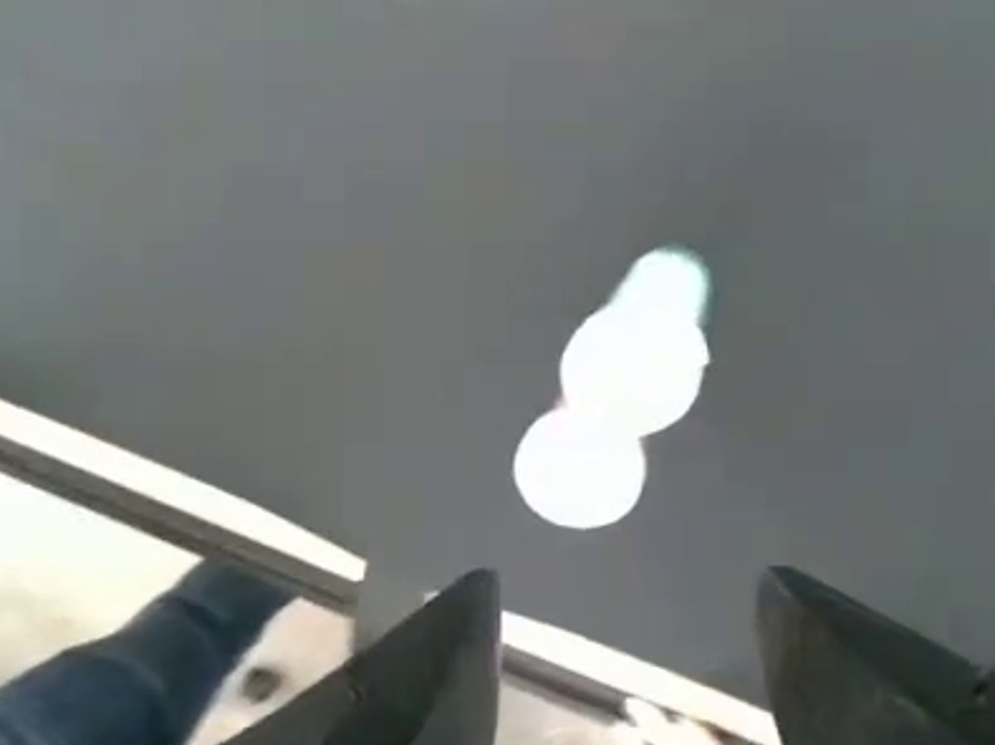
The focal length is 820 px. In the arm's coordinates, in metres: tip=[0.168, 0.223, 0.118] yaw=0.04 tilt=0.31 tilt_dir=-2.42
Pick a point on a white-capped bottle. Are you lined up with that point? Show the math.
White-capped bottle: pixel (617, 402)
Spot straight below the gripper: (683, 380)
Error right in the picture ≈ -0.013 m
Error up in the picture ≈ -0.005 m
Picture right, in the arm's axes = (cos(yaw), sin(yaw)) = (cos(0.04), sin(0.04)) = (0.999, 0.040)
Picture up, in the arm's axes = (-sin(yaw), cos(yaw)) = (-0.040, 0.999)
Move = error right × picture right + error up × picture up = -0.013 × (0.999, 0.040) + (-0.005) × (-0.040, 0.999) = (-0.013, -0.006) m
New position = tip + move = (0.168, 0.223) + (-0.013, -0.006) = (0.155, 0.217) m
Length of the move = √((-0.013)² + (-0.006)²) = 0.014 m
Lined up (within 0.02 m)? 0.014 < 0.02, so yes
